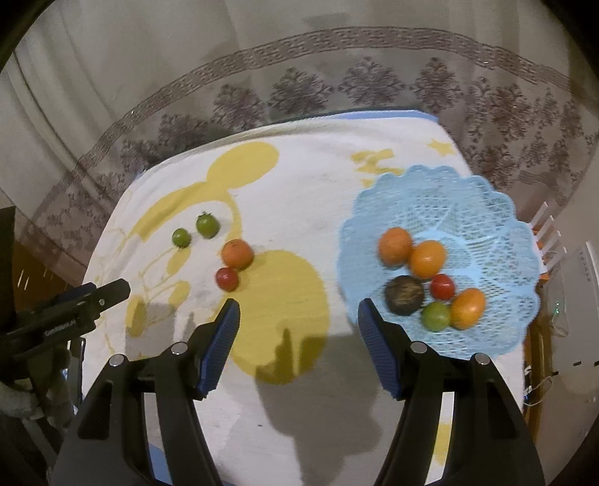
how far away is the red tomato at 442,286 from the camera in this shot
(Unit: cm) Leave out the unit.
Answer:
18.3
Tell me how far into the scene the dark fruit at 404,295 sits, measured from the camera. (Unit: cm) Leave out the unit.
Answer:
18.8
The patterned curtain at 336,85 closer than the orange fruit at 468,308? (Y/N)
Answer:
N
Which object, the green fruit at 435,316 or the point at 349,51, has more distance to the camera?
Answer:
point at 349,51
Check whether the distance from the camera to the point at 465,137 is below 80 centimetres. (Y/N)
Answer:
Y
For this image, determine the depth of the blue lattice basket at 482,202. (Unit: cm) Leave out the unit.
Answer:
19.7
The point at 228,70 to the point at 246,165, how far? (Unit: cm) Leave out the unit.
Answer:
23.6
